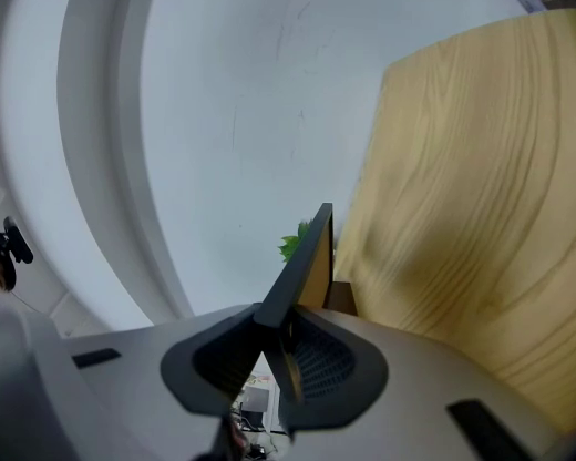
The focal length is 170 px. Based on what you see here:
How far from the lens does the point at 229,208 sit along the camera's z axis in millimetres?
459

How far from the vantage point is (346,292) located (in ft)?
1.150

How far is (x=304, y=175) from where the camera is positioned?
0.394m

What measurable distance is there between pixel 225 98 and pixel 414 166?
39.2 centimetres

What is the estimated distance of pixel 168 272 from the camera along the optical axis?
0.672 m

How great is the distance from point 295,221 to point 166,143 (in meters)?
0.418

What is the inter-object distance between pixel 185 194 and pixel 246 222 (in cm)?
20.3

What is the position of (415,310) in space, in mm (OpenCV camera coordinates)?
(161, 101, 173)

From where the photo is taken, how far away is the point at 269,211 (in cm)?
45.5

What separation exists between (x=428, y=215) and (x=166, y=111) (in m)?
0.571

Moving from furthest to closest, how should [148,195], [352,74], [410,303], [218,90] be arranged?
[148,195] → [218,90] → [352,74] → [410,303]

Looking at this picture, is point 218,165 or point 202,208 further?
point 202,208

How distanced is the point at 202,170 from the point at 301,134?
0.271 meters

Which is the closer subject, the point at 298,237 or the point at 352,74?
the point at 352,74

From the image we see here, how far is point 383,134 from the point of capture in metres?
0.284

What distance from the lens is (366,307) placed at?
0.287m

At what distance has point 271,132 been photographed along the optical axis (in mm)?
340

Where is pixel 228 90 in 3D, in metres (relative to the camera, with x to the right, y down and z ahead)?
(-0.126, -0.308, 0.285)

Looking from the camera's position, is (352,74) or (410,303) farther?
(352,74)

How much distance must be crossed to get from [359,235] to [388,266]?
4.90 inches

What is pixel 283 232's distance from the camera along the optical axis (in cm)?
49.4

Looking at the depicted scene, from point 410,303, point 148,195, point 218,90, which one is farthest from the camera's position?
point 148,195

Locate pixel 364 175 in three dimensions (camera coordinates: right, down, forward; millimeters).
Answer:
(181, -127, 363)
